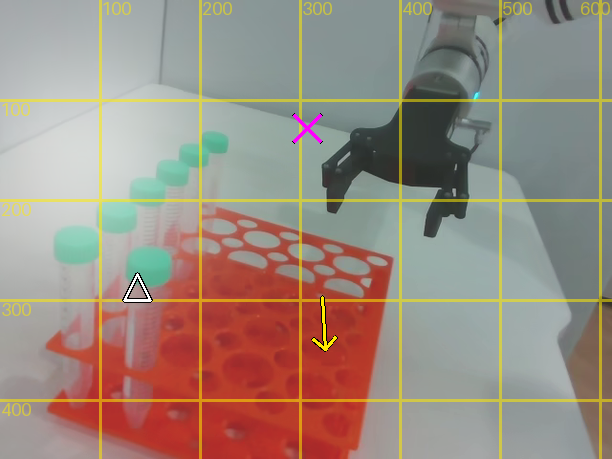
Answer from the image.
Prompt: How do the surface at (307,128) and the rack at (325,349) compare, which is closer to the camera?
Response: rack at (325,349)

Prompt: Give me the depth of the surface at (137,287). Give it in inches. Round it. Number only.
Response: 11

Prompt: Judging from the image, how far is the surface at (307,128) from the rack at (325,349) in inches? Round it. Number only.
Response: 23

